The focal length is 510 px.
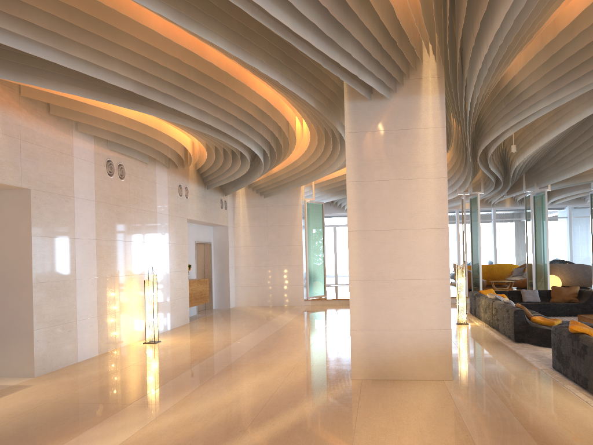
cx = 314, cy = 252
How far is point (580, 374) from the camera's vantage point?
573 centimetres

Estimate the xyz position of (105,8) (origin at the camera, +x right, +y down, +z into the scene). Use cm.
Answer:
(-197, -230, 486)

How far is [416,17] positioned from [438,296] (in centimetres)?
321

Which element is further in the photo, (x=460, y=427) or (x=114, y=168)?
(x=114, y=168)

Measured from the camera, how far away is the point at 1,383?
6786 mm

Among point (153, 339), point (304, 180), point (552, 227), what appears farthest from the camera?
point (552, 227)

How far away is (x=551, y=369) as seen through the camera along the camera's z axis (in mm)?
6712

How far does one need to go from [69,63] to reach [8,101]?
88.4 inches

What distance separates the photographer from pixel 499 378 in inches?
251

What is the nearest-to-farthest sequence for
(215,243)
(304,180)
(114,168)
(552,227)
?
(114,168) → (304,180) → (215,243) → (552,227)

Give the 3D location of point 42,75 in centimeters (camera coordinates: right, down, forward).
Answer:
(-296, -192, 560)

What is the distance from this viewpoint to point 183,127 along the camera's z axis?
8846 mm

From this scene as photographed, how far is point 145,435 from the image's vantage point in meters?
4.61

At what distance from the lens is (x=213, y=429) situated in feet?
15.6

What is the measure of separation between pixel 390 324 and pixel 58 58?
465cm

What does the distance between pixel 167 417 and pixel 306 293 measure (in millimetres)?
11529

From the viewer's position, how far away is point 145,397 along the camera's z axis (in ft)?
19.3

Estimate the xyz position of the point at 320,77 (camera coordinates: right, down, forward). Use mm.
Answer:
(77, -2156, 6359)

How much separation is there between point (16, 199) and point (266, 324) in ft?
20.5

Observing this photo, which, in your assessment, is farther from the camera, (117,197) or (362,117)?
(117,197)

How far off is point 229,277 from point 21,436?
11611mm

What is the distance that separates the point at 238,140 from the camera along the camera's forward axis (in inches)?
358

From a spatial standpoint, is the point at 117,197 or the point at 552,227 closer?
the point at 117,197
